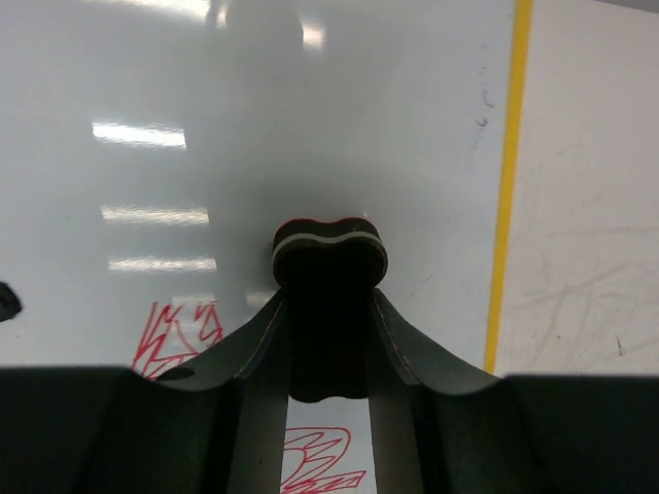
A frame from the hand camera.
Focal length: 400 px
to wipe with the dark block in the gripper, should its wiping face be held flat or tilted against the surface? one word Flat
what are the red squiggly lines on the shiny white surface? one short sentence They're hand-drawn scribbles, likely in red marker.
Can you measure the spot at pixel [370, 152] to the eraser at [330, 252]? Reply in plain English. Taking depth into account, the spot at pixel [370, 152] and the eraser at [330, 252] are 4.0 centimeters apart.
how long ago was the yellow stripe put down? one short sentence Can't tell the stripe's age from a photo.
